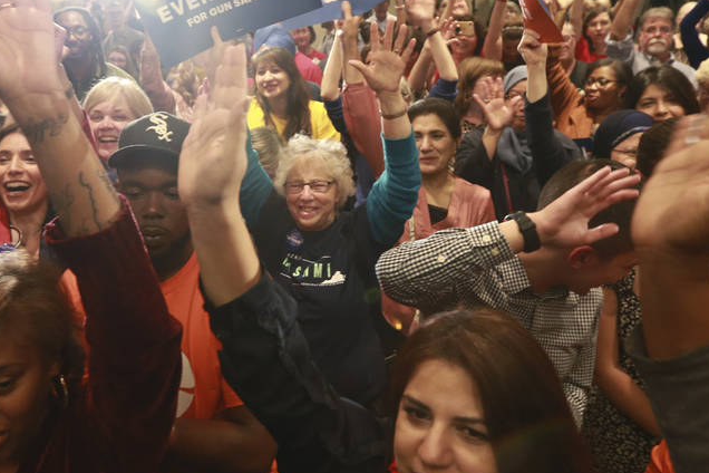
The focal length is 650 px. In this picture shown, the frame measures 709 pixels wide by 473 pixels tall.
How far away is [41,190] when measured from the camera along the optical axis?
205 cm

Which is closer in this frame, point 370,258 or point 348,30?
point 370,258

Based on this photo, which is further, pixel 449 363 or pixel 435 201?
pixel 435 201

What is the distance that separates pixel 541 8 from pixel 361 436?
207 cm

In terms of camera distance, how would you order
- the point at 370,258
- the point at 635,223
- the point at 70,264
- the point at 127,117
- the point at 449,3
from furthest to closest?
the point at 449,3
the point at 127,117
the point at 370,258
the point at 70,264
the point at 635,223

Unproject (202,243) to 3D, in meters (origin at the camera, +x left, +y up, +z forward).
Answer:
(0.25, -0.01, 1.05)

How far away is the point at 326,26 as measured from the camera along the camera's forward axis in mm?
7904

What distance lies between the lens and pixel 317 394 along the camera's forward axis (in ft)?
3.70

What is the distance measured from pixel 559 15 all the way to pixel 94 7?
628 centimetres

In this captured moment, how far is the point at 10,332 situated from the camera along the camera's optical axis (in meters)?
1.10

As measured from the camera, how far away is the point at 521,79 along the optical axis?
3.69m

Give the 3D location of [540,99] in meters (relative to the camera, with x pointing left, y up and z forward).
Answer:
(-0.79, 0.59, 2.81)

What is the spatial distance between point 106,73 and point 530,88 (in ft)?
10.8

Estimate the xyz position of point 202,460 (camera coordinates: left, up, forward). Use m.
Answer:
(0.32, -0.46, 1.36)

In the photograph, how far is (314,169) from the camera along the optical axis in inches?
90.1

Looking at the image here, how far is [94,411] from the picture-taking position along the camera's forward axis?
3.59ft

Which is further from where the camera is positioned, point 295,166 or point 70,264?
point 295,166

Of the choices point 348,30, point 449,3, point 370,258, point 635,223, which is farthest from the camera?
point 449,3

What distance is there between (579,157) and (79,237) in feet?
8.58

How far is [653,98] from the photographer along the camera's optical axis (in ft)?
10.2

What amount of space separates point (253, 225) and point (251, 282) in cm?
125

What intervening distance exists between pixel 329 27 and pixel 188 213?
22.5 ft

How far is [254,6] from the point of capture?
208 cm
